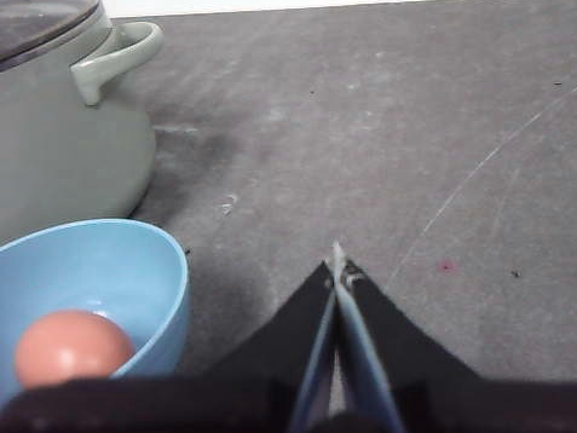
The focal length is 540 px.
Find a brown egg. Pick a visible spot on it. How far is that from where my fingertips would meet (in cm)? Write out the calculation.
Where the fingertips would meet: at (338, 272), depth ~ 13.4 cm
Brown egg: at (73, 347), depth ~ 23.6 cm
Ahead = object depth - fingertip depth = 23.6 - 13.4 = 10.2 cm
Right of the fingertips ~ -11.4 cm
Down from the fingertips ~ 5.2 cm
Distance = sqrt(ahead**2 + right**2 + down**2) = sqrt(10.2**2 + (-11.4)**2 + 5.2**2) = 16.2 cm
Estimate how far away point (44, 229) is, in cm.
29.7
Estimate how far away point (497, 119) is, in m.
0.45
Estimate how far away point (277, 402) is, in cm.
6.1
